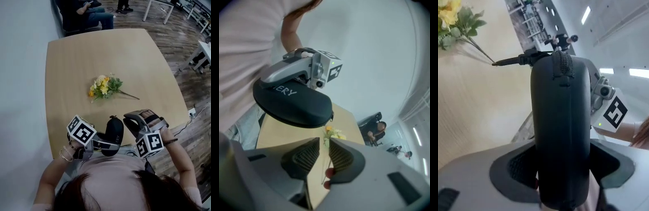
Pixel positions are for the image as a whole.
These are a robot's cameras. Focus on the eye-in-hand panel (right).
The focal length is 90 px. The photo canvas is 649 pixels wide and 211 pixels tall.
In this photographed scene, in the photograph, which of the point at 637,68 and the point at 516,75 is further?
the point at 637,68

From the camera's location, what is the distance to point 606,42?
8.126 feet

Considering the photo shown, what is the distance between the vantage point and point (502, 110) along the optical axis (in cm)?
29.6

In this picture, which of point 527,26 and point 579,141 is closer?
point 579,141

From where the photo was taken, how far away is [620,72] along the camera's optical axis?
2527mm

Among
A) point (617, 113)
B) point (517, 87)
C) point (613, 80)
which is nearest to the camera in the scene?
point (617, 113)

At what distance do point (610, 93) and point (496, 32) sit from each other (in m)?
0.575

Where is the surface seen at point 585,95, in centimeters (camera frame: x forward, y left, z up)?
(7.2, -3.8, 0.9)

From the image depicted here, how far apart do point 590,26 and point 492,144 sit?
5.365m

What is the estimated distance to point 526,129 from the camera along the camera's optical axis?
38.6cm

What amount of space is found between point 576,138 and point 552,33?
5426 mm

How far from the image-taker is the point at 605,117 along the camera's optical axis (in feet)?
0.443

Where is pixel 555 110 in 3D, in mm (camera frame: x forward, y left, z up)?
(72, -10, -4)

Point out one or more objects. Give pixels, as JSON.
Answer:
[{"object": "glasses case", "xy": [559, 106]}]

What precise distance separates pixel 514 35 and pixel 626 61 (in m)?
3.621

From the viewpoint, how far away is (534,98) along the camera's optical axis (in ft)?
0.266

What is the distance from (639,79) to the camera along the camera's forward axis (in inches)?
66.26

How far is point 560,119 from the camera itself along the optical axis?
0.235ft
